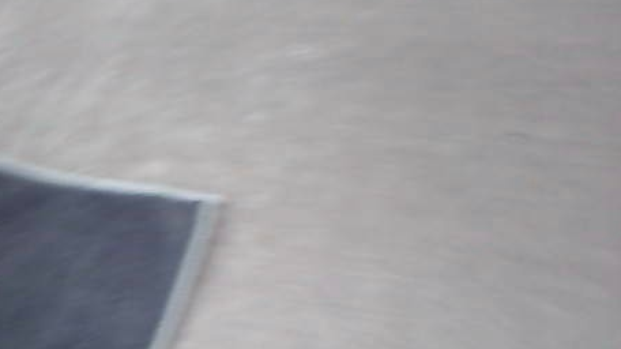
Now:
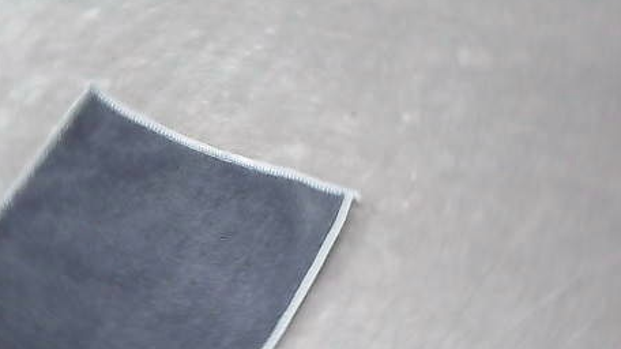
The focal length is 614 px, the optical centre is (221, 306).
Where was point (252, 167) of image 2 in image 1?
[117, 189]
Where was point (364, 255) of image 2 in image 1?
[231, 253]
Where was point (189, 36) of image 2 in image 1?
[42, 75]
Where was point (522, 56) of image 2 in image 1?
[350, 45]
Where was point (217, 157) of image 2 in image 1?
[82, 186]
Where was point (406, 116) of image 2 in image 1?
[253, 117]
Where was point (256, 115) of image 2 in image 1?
[115, 139]
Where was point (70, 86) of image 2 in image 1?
out of view
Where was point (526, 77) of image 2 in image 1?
[355, 63]
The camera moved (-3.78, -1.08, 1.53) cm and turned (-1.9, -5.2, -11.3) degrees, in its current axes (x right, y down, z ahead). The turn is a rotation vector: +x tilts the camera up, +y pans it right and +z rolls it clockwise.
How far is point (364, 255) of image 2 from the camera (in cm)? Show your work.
Same point in image 1: (231, 253)
Lens distortion: small
Corrected for the turn = (231, 253) rotated by (1.9, 5.2, 11.3) degrees = (299, 241)
Disparity in x = 299 − 364 = -65 px
Pixels from centre = 299 − 221 = 78 px
Depth = (focal length × move right − pixels from centre × move ahead) ÷ disparity = (614 × (-3.78) − 78 × 1.53) ÷ (-65) = (-2320.92 − 119.34) ÷ (-65) = -2440.26 ÷ (-65) = 37.5 cm
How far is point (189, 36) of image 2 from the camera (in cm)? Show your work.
Same point in image 1: (42, 75)
Lens distortion: small
Corrected for the turn = (42, 75) rotated by (1.9, 5.2, 11.3) degrees = (149, 31)
Disparity in x = 149 − 189 = -40 px
Pixels from centre = 149 − 221 = -72 px
Depth = (focal length × move right − pixels from centre × move ahead) ÷ disparity = (614 × (-3.78) − (-72) × 1.53) ÷ (-40) = (-2320.92 − (-110.16)) ÷ (-40) = -2210.76 ÷ (-40) = 55.3 cm
